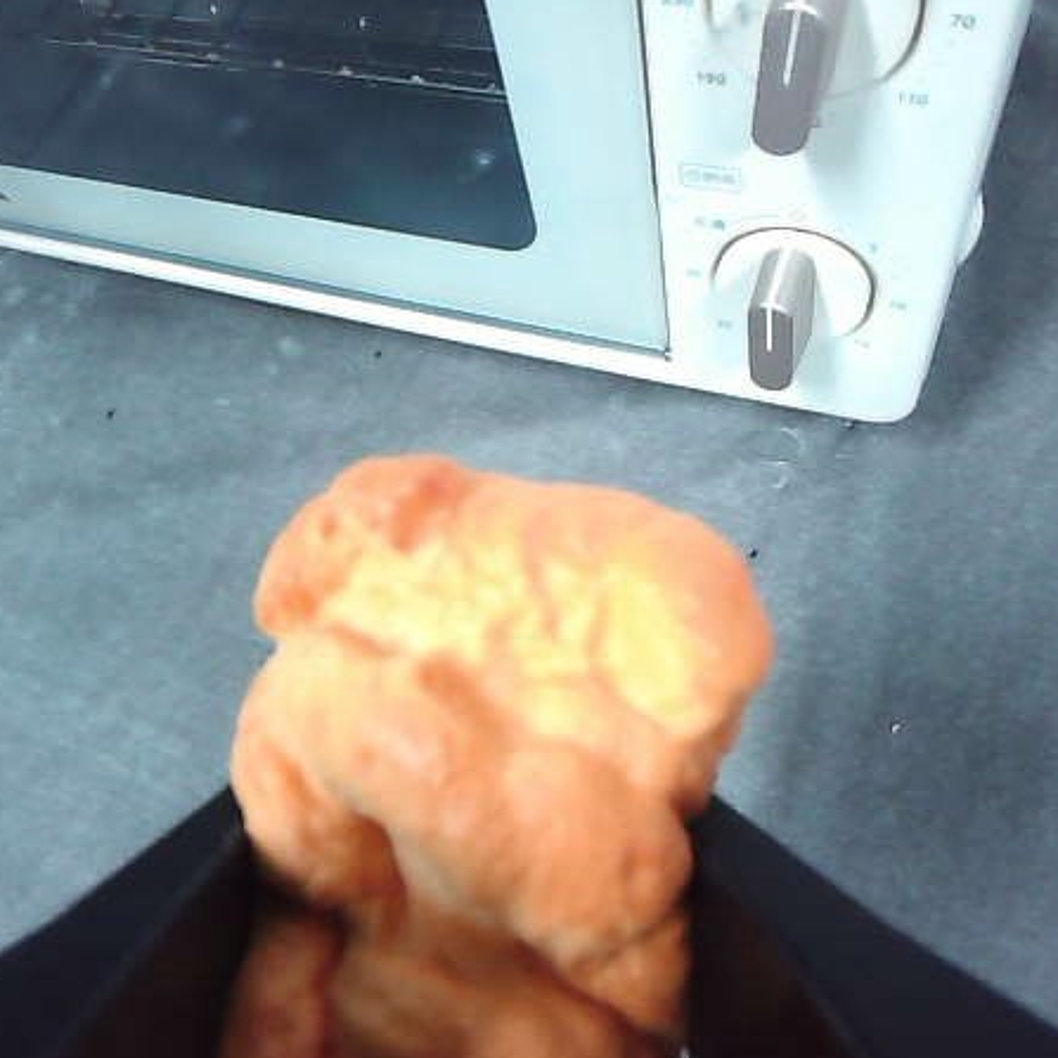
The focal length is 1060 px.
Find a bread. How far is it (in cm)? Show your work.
Position in the image: (493, 711)
Edges: (234, 751), (686, 835)
Span in the image = sqrt((686 - 234)^2 + (835 - 751)^2) = 460 px
Real span ≈ 4.4 cm
Distance from the camera = focal length * real span / span in the image = 1060 * 4.4 / 460 = 10.1 cm
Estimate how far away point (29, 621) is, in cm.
35.2
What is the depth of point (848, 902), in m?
0.087
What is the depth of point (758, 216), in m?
0.236
